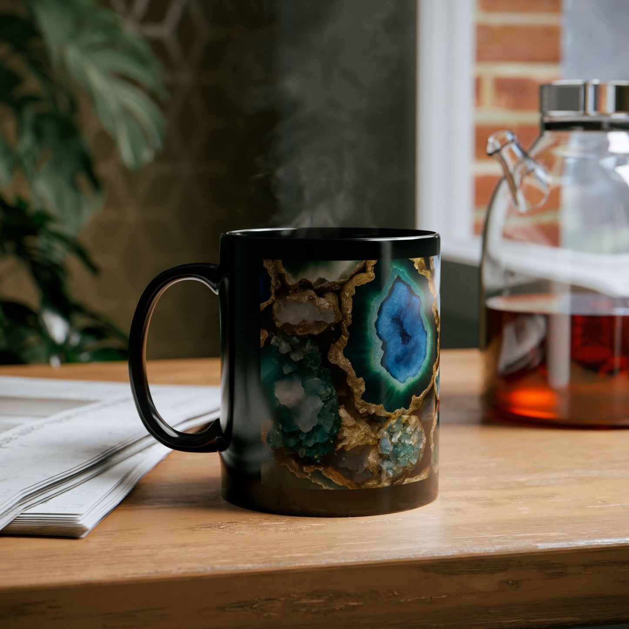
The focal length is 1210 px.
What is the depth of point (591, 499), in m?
0.451
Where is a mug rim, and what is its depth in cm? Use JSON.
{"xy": [334, 233], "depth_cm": 48.6}
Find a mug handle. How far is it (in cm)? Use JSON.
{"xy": [140, 361], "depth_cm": 44.8}
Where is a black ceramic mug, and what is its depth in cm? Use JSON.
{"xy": [317, 369], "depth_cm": 42.2}
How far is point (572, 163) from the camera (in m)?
0.575
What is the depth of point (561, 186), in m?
0.576
